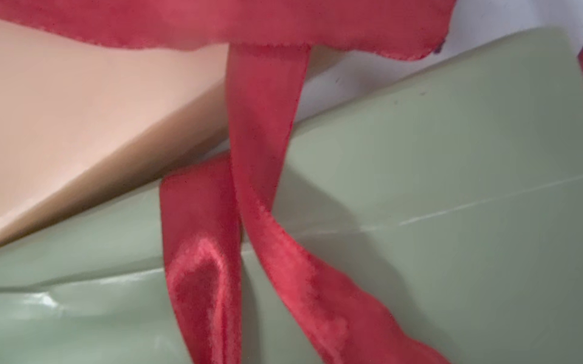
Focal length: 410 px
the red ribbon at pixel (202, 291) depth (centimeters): 9.8
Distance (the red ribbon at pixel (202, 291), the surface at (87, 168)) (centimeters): 4.1
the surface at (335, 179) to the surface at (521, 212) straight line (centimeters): 4.4
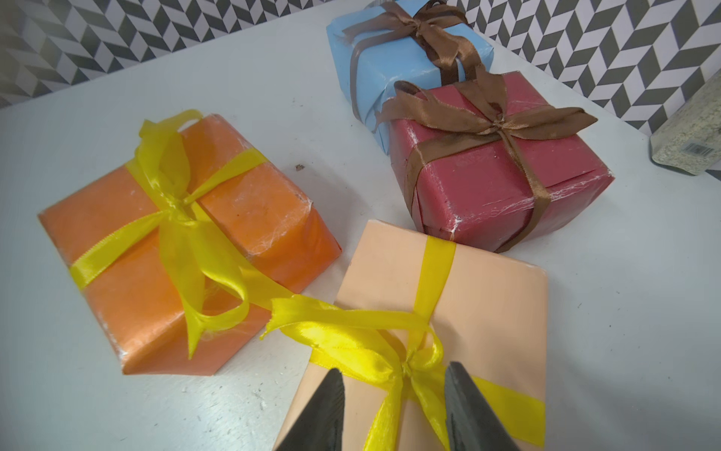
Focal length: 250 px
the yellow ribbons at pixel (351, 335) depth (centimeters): 13.2
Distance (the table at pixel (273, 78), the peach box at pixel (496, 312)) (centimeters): 41.6
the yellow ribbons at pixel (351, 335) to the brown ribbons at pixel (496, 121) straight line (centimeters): 18.7
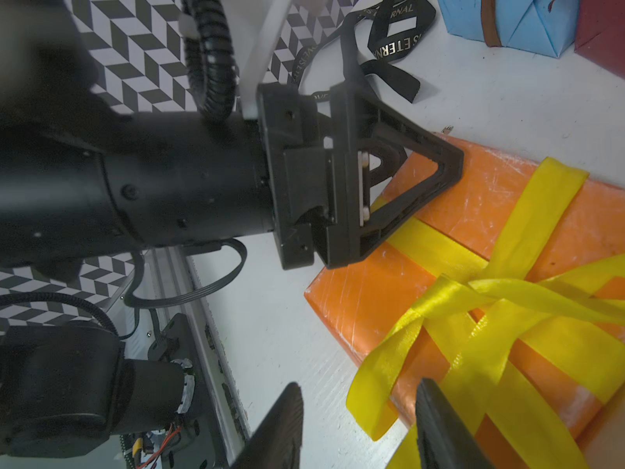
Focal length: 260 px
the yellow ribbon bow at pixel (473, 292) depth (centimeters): 10.7
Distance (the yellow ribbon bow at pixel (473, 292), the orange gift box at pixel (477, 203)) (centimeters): 4.6
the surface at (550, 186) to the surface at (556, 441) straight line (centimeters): 9.6
